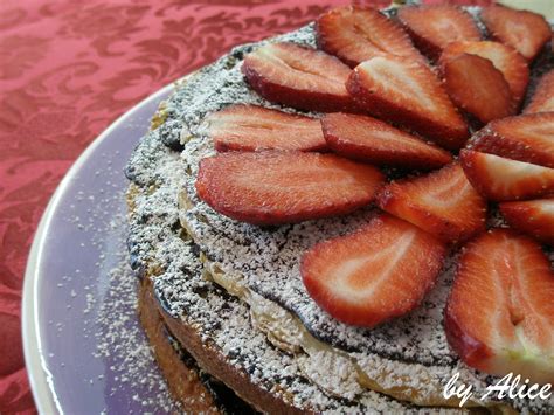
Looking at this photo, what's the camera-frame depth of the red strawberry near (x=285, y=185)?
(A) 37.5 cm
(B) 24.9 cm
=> B
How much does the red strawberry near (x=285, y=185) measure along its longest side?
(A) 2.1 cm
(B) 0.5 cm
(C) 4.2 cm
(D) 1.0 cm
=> C
